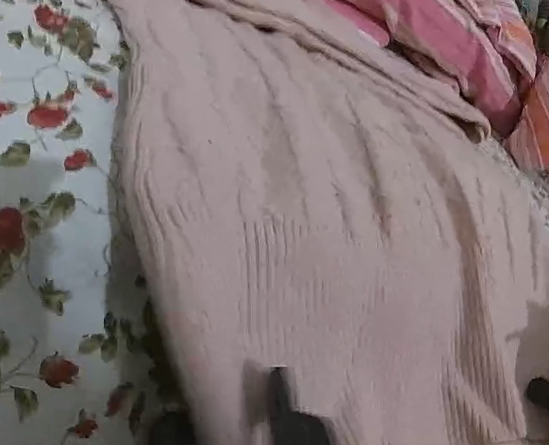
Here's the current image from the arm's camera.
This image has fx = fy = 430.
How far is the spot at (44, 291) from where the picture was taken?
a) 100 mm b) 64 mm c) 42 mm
a)
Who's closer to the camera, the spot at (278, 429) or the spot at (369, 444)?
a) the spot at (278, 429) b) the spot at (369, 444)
a)
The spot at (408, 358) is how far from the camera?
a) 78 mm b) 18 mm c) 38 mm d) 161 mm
d)
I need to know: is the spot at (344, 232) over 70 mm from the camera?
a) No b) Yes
b)
